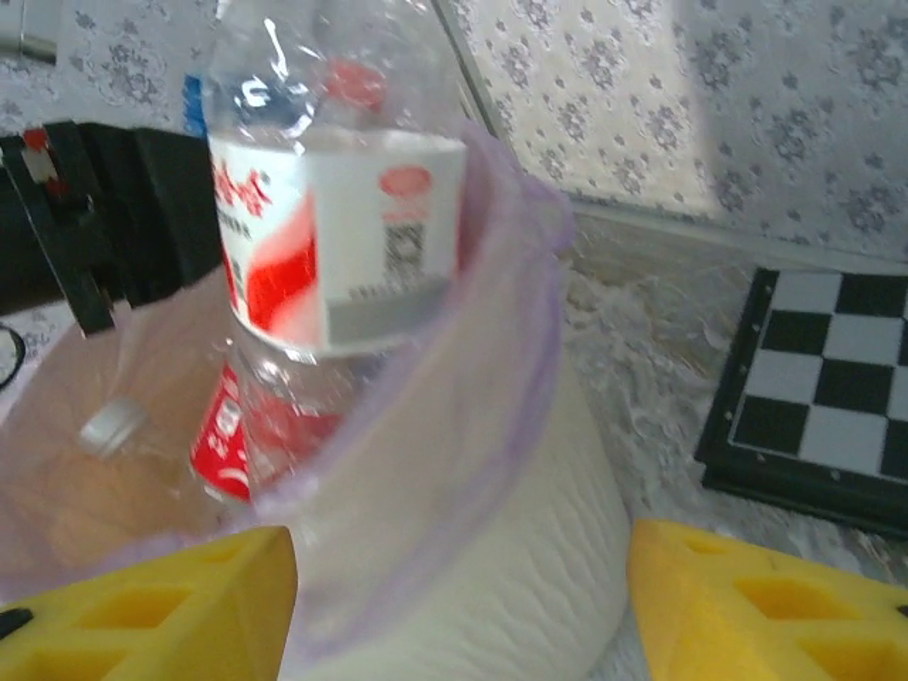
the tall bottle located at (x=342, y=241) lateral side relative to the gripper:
left
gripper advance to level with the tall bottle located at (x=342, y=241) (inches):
2.2
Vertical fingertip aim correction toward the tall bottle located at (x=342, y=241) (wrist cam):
up
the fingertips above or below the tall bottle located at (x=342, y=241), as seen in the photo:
below
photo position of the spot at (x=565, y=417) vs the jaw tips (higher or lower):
higher
